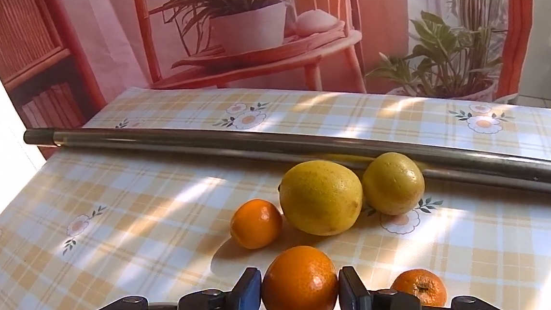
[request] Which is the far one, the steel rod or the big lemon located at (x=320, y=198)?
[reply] Comparing how far the steel rod and the big lemon located at (x=320, y=198) are from the camera, the farther is the steel rod.
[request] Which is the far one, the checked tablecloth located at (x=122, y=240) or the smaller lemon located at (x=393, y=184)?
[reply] Comparing how far the checked tablecloth and the smaller lemon located at (x=393, y=184) are from the camera, the farther is the checked tablecloth.
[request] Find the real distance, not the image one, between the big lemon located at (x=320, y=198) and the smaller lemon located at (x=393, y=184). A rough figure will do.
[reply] Taking depth into account, the big lemon located at (x=320, y=198) and the smaller lemon located at (x=393, y=184) are 0.05 metres apart.
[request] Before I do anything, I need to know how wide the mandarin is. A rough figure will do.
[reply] The breadth of the mandarin is about 0.04 metres.
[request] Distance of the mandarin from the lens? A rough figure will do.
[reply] The camera's distance to the mandarin comes out to 0.26 metres.
